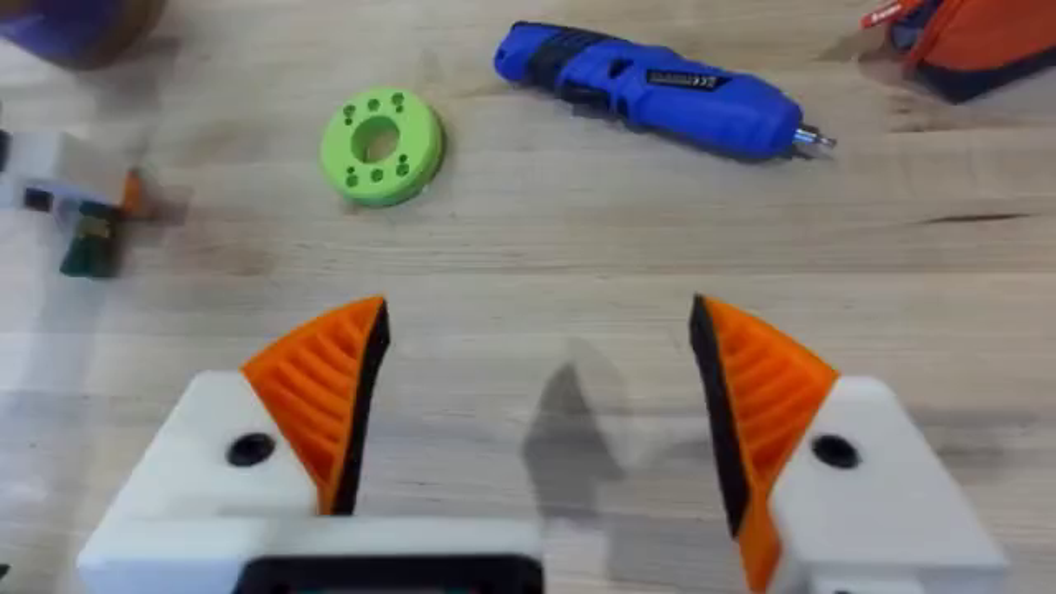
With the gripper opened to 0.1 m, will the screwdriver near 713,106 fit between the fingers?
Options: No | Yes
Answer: Yes
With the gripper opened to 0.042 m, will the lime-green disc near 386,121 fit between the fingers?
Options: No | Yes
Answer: No
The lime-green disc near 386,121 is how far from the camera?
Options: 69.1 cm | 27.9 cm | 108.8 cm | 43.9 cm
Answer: 43.9 cm
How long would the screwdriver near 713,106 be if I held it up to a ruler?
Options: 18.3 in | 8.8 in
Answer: 8.8 in
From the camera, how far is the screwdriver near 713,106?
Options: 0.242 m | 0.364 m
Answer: 0.364 m
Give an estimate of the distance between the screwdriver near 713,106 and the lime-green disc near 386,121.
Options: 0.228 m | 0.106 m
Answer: 0.228 m
